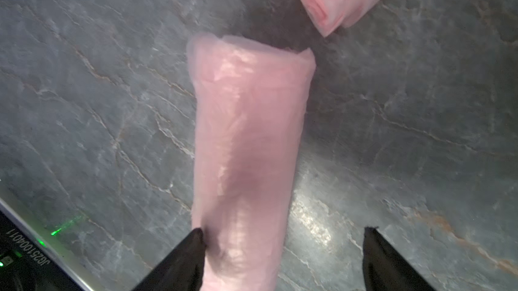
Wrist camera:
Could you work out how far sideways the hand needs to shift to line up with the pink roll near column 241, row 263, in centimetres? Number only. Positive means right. -1.9
